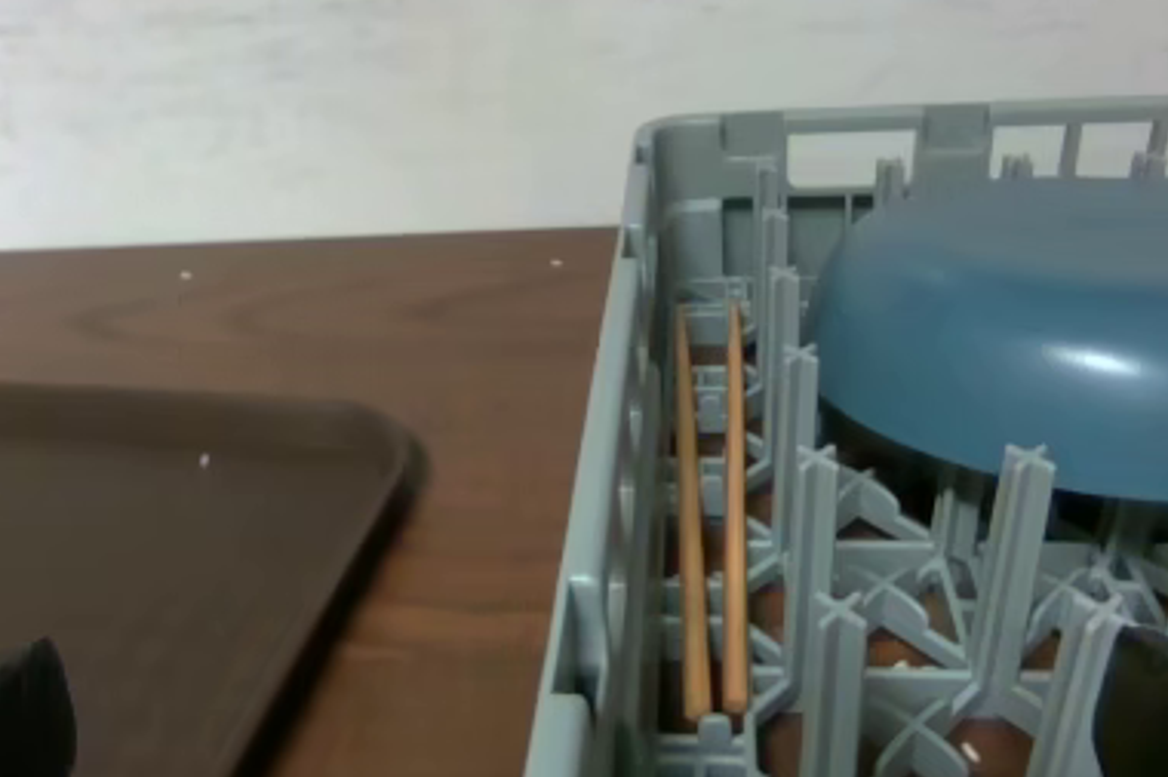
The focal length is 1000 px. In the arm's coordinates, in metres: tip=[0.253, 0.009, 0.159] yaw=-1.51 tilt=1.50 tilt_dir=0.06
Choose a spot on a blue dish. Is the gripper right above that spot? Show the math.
Blue dish: at (1129, 324)
Going straight down, the gripper lands: below the image
Gap right in the image ≈ 0.140 m
Gap up in the image ≈ 0.173 m
Image right, in the arm's axes = (cos(yaw), sin(yaw)) = (cos(-1.51), sin(-1.51)) = (0.061, -0.998)
Image up, in the arm's axes = (-sin(yaw), cos(yaw)) = (0.998, 0.061)
Move = gap right * image right + gap up * image up = 0.140 * (0.061, -0.998) + 0.173 * (0.998, 0.061) = (0.181, -0.129) m
New position = tip + move = (0.253, 0.009) + (0.181, -0.129) = (0.434, -0.120) m
Length of the move = sqrt(0.181^2 + (-0.129)^2) = 0.222 m
Lined up (within 0.02 m)? 0.222 >= 0.02, so no
